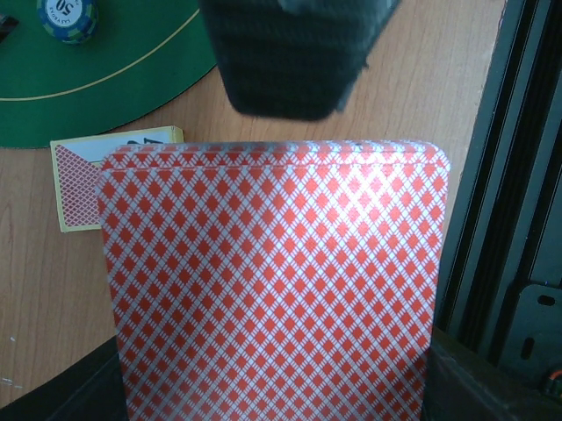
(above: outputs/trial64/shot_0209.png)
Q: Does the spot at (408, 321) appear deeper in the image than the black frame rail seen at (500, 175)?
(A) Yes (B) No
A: (B)
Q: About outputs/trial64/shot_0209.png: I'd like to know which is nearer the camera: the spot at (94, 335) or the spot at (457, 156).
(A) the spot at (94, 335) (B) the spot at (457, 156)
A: (B)
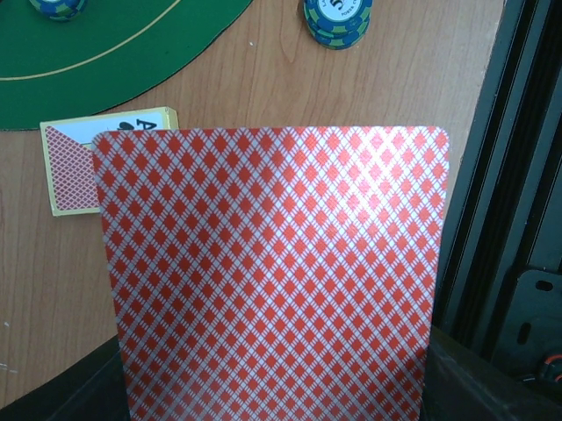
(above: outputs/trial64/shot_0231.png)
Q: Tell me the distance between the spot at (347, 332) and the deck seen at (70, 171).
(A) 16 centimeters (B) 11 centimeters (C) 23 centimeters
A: (C)
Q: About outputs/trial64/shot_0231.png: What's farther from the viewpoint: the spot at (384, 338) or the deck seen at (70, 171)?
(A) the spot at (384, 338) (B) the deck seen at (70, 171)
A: (B)
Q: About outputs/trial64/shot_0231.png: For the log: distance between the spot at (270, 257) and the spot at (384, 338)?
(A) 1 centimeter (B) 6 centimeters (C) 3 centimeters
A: (C)
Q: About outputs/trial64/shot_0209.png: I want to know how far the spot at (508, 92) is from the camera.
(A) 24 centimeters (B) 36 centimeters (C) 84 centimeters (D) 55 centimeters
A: (A)
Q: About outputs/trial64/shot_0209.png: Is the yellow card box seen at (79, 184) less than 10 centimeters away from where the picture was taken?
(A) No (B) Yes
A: (A)
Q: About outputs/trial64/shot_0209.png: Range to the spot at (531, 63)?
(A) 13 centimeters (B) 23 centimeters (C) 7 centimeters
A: (B)
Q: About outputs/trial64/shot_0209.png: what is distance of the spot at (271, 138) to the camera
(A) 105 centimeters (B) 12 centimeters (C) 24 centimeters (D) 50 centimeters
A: (C)
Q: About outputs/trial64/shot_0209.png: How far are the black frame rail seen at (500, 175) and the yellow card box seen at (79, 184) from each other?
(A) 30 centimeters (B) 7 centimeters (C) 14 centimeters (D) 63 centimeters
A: (A)
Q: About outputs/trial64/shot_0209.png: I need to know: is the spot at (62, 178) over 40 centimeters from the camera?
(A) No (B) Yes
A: (A)
